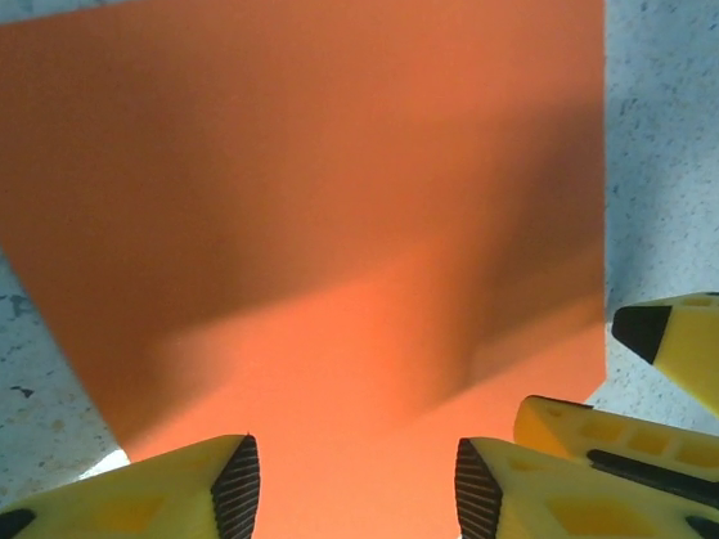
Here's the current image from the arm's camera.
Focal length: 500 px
Query: Check if the point at (655, 342) is closer to camera than the point at (236, 456).
[a] No
[b] Yes
Result: [a]
Query: Check if the point at (678, 106) is closer to camera than the sheet @ (324, 200).
[a] Yes
[b] No
Result: [b]
Query: Check if the point at (629, 462) is closer to camera than the point at (232, 98).
[a] Yes
[b] No
Result: [b]
Query: Check if the point at (174, 373) is closer to camera than the point at (165, 465).
[a] Yes
[b] No
Result: [b]
Query: Estimate the true distance between the point at (165, 465) and the sheet @ (324, 200).
[a] 14 centimeters
[b] 3 centimeters
[c] 30 centimeters
[d] 6 centimeters
Result: [d]
Query: Please compute the straight-line distance between the point at (629, 462) and the point at (655, 342).
[a] 12 centimeters
[b] 21 centimeters
Result: [a]
